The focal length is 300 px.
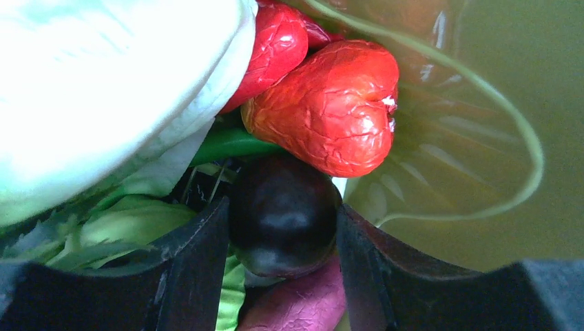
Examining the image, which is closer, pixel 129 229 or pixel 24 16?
pixel 24 16

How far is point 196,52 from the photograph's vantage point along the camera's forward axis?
0.079m

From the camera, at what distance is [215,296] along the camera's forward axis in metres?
0.109

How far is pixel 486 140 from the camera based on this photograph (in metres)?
0.101

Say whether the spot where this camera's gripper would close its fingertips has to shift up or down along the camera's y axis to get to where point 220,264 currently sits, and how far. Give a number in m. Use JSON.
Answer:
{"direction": "down", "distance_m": 0.019}

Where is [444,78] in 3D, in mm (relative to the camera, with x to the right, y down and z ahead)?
(54, -31, 100)

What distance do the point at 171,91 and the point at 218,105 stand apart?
0.089 feet

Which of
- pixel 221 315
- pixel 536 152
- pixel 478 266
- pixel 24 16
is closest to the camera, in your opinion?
pixel 24 16

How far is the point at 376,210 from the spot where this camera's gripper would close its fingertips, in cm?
6.0

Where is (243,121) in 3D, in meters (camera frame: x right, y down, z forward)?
(-0.022, -0.023, 0.149)

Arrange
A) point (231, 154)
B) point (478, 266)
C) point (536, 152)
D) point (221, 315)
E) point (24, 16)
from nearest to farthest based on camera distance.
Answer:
point (24, 16) → point (536, 152) → point (478, 266) → point (221, 315) → point (231, 154)

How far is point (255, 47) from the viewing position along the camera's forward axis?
0.368ft

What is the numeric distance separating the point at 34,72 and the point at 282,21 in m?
0.079

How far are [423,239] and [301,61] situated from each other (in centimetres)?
10.0

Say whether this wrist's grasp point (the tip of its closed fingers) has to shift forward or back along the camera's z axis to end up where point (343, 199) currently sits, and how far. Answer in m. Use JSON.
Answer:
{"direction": "forward", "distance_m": 0.048}

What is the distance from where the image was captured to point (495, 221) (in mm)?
107

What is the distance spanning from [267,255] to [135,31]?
0.325 ft

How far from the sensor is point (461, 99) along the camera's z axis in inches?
3.95

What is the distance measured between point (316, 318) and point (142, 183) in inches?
4.31

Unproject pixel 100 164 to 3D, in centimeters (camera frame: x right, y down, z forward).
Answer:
(-4.9, -0.1, 7.7)

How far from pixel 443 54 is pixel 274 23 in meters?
0.060

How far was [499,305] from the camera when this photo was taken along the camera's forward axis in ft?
0.114

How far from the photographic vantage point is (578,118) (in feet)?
0.224

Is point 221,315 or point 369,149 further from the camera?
point 221,315

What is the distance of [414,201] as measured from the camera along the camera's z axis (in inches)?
5.83

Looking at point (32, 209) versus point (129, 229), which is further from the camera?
point (129, 229)

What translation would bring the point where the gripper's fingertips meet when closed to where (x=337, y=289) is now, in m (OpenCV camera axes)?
(0.029, 0.046, 0.011)
